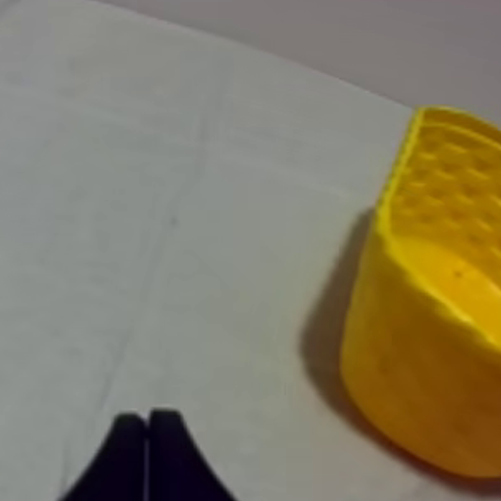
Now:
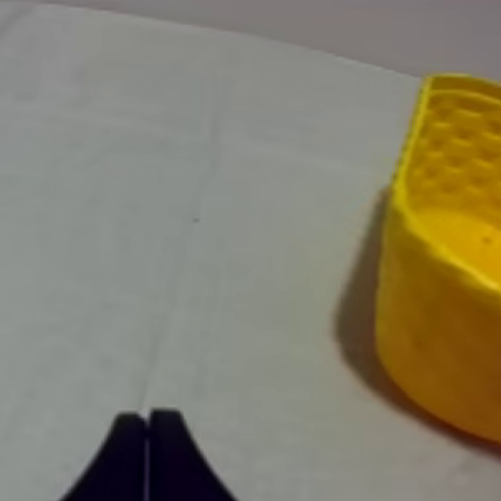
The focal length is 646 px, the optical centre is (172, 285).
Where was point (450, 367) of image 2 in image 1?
[413, 395]
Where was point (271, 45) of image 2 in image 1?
[265, 57]
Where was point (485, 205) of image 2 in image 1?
[460, 239]
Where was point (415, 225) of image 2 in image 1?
[396, 252]
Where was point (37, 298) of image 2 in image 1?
[9, 283]
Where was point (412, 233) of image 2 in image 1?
[392, 260]
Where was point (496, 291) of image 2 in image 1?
[469, 325]
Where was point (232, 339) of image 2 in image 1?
[199, 345]
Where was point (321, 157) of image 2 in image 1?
[303, 174]
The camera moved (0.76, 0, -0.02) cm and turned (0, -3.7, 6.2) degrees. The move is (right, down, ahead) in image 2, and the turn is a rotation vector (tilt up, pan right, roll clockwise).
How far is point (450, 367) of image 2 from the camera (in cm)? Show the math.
In image 1: (413, 395)
Lens distortion: too large to triangulate
Depth by eye ≈ 27.6 cm
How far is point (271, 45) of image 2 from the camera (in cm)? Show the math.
In image 1: (265, 57)
Lens distortion: too large to triangulate
Depth by eye ≈ 58.8 cm
